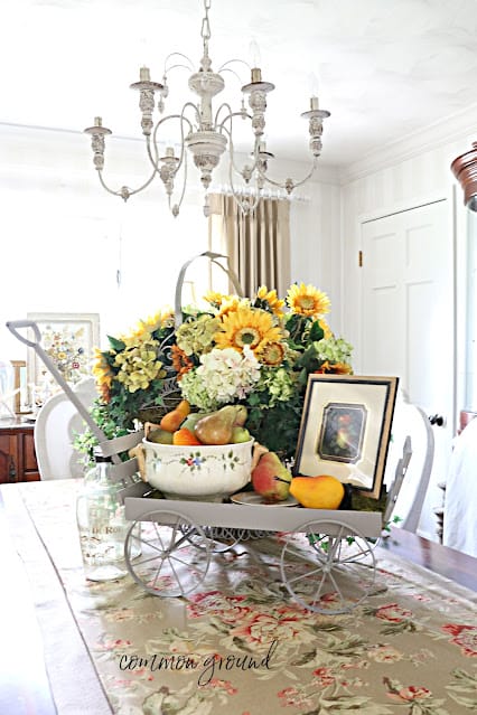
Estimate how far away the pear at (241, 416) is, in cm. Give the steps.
Endpoints: (241, 405), (240, 427)
Physical size ≈ 3.7 cm
Size in the image = √((241 − 240)² + (427 − 405)²) = 22 px
Focal length ≈ 670 px
Distance = focal length × physical size ÷ size in the image = 670 × 3.7 ÷ 22 = 112.7 cm
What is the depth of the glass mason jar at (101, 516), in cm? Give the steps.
Endpoints: (97, 451), (111, 580)
Physical size ≈ 23.4 cm
Size in the image = √((111 − 97)² + (580 − 451)²) = 130 px
Distance = focal length × physical size ÷ size in the image = 670 × 23.4 ÷ 130 = 120.6 cm
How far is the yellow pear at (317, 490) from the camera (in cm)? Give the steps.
Endpoints: (289, 490), (344, 490)
Physical size ≈ 8.6 cm
Size in the image = 344 − 289 = 55 px
Distance = focal length × physical size ÷ size in the image = 670 × 8.6 ÷ 55 = 104.8 cm
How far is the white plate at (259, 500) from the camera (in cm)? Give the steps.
Endpoints: (230, 498), (295, 501)
Physical size ≈ 10.7 cm
Size in the image = √((295 − 230)² + (501 − 498)²) = 65 px
Distance = focal length × physical size ÷ size in the image = 670 × 10.7 ÷ 65 = 110.3 cm
